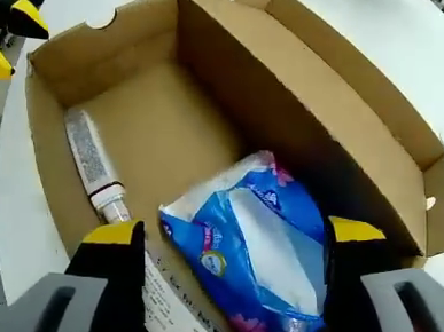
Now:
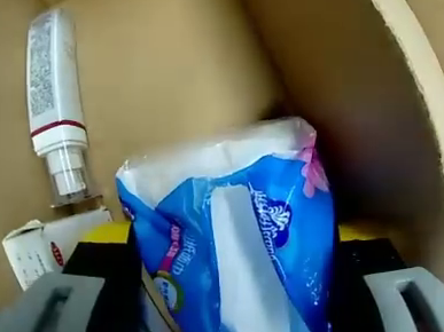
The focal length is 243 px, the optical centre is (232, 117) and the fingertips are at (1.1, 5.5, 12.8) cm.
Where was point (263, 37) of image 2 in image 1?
[226, 108]
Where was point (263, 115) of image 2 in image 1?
[237, 158]
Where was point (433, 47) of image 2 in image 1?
[342, 76]
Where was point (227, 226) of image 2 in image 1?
[241, 206]
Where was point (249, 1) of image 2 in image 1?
[212, 88]
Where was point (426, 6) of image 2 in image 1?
[331, 54]
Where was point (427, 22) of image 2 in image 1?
[333, 61]
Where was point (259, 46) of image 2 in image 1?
[225, 114]
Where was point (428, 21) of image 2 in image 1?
[333, 60]
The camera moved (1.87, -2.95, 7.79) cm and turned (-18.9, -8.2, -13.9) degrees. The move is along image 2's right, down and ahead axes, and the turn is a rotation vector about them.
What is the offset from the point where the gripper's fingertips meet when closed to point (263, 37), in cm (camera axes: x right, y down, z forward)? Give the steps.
Same point in image 1: (226, 108)
Lens distortion: too large to triangulate
Depth by eye: about 14.2 cm
Right of the camera: about 1.9 cm
Down from the camera: about -4.9 cm
Offset = (right, down, depth) - fingertips = (1.9, -4.9, 14.2) - (1.1, 5.5, 12.8) = (0.8, -10.4, 1.4) cm
Would the fingertips close on that exact spot? no
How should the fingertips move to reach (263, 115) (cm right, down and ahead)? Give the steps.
Same point in image 1: (237, 158)
Lens distortion: small
With the camera's turn undone = (237, 158) rotated by (18.9, 8.2, 13.9) degrees = (272, 82)
Shift in y = 82 - 115 = -33 px
Pixels from centre = 82 - 117 = -35 px
Depth = (focal length * move down - pixels from centre * move ahead) / shift = (243 * (-2.95) - (-35) * 7.79) / (-33) = (-716.85 - (-272.65)) / (-33) = -444.2 / (-33) = 13.5 cm
Right of the camera = (x - centre x) * depth / focal length = (263 - 232) * 13.5 / 243 = 1.7 cm
Down from the camera = (y - centre y) * depth / focal length = (115 - 117) * 13.5 / 243 = -0.1 cm
Offset = (right, down, depth) - fingertips = (1.7, -0.1, 13.5) - (1.1, 5.5, 12.8) = (0.6, -5.6, 0.7) cm
Would the fingertips close on that exact spot? no
